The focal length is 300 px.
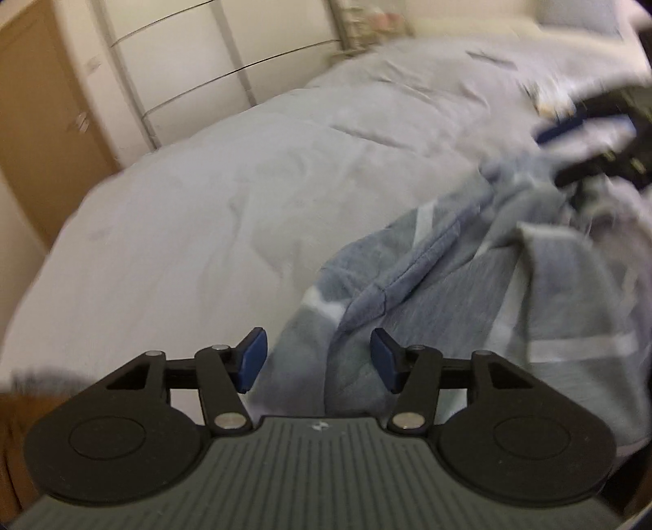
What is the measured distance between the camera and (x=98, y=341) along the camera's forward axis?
0.259 meters

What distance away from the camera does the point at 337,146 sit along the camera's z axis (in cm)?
48.3

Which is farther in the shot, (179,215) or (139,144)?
(139,144)

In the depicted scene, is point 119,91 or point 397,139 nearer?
point 397,139

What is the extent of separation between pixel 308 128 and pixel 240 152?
159 millimetres

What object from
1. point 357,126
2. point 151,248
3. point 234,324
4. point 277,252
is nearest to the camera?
point 234,324

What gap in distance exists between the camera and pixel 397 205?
11.65 inches

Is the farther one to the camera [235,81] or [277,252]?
[235,81]

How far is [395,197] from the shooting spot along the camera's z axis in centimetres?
30.7

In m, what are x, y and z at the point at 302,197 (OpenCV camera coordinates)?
(-0.027, -0.086, 0.371)

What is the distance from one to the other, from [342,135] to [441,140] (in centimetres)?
18.7

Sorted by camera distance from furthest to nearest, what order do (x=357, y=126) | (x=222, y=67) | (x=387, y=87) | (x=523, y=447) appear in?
(x=222, y=67), (x=387, y=87), (x=357, y=126), (x=523, y=447)

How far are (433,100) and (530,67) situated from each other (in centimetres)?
41.4

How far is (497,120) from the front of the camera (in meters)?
0.445

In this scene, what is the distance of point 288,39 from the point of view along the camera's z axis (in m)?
1.698

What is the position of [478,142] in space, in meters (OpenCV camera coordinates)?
(0.228, -0.184, 0.383)

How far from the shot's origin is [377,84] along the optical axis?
2.745ft

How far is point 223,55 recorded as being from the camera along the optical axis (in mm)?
1658

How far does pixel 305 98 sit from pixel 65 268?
35.27 inches

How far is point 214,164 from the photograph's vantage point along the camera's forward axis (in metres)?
0.597

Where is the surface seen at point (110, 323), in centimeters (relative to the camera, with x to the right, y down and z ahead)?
(-24.1, 6.5, 27.9)

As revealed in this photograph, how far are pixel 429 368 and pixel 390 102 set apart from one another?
72.1cm

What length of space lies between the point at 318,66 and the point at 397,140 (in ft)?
6.205
